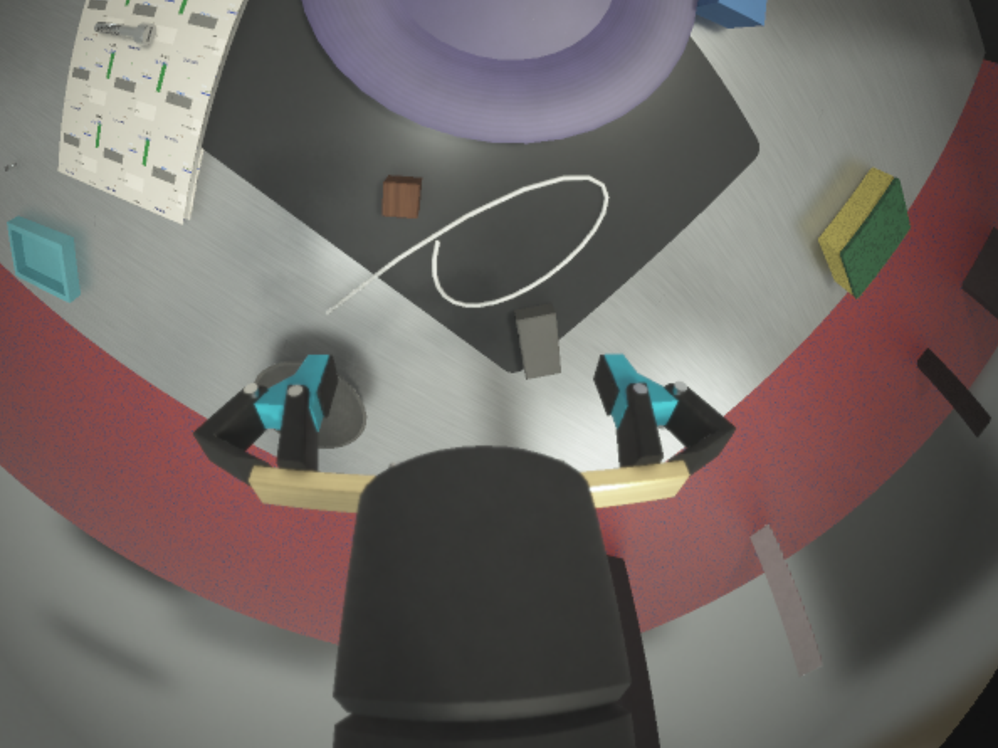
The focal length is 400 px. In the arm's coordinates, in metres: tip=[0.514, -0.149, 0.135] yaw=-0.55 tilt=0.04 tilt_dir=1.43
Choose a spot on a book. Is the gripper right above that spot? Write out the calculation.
Book: at (175, 76)
Spot straight below the gripper: (462, 228)
Error right in the image ~ -0.182 m
Error up in the image ~ 0.118 m
Image right, in the arm's axes = (cos(yaw), sin(yaw)) = (cos(-0.55), sin(-0.55)) = (0.853, -0.523)
Image up, in the arm's axes = (-sin(yaw), cos(yaw)) = (0.523, 0.853)
Move = error right * image right + error up * image up = -0.182 * (0.853, -0.523) + 0.118 * (0.523, 0.853) = (-0.094, 0.196) m
New position = tip + move = (0.514, -0.149) + (-0.094, 0.196) = (0.420, 0.047) m
Length of the move = sqrt((-0.094)**2 + 0.196**2) = 0.217 m
Lined up (within 0.02 m)? 0.217 >= 0.02, so no
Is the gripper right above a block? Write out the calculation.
Block: at (402, 197)
Spot straight below the gripper: (462, 228)
Error right in the image ~ -0.035 m
Error up in the image ~ 0.026 m
Image right, in the arm's axes = (cos(yaw), sin(yaw)) = (cos(-0.55), sin(-0.55)) = (0.853, -0.523)
Image up, in the arm's axes = (-sin(yaw), cos(yaw)) = (0.523, 0.853)
Move = error right * image right + error up * image up = -0.035 * (0.853, -0.523) + 0.026 * (0.523, 0.853) = (-0.016, 0.040) m
New position = tip + move = (0.514, -0.149) + (-0.016, 0.040) = (0.498, -0.109) m
Length of the move = sqrt((-0.016)**2 + 0.040**2) = 0.043 m
Lined up (within 0.02 m)? 0.043 >= 0.02, so no
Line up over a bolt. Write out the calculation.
Bolt: at (140, 34)
Spot straight below the gripper: (462, 228)
Error right in the image ~ -0.198 m
Error up in the image ~ 0.152 m
Image right, in the arm's axes = (cos(yaw), sin(yaw)) = (cos(-0.55), sin(-0.55)) = (0.853, -0.523)
Image up, in the arm's axes = (-sin(yaw), cos(yaw)) = (0.523, 0.853)
Move = error right * image right + error up * image up = -0.198 * (0.853, -0.523) + 0.152 * (0.523, 0.853) = (-0.089, 0.233) m
New position = tip + move = (0.514, -0.149) + (-0.089, 0.233) = (0.425, 0.084) m
Length of the move = sqrt((-0.089)**2 + 0.233**2) = 0.249 m
Lined up before the move (within 0.02 m)? 0.249 >= 0.02, so no
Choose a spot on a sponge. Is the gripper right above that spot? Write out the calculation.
Sponge: at (866, 232)
Spot straight below the gripper: (462, 228)
Error right in the image ~ 0.329 m
Error up in the image ~ 0.042 m
Image right, in the arm's axes = (cos(yaw), sin(yaw)) = (cos(-0.55), sin(-0.55)) = (0.853, -0.523)
Image up, in the arm's axes = (-sin(yaw), cos(yaw)) = (0.523, 0.853)
Move = error right * image right + error up * image up = 0.329 * (0.853, -0.523) + 0.042 * (0.523, 0.853) = (0.303, -0.136) m
New position = tip + move = (0.514, -0.149) + (0.303, -0.136) = (0.817, -0.285) m
Length of the move = sqrt(0.303**2 + (-0.136)**2) = 0.332 m
Lined up (within 0.02 m)? 0.332 >= 0.02, so no
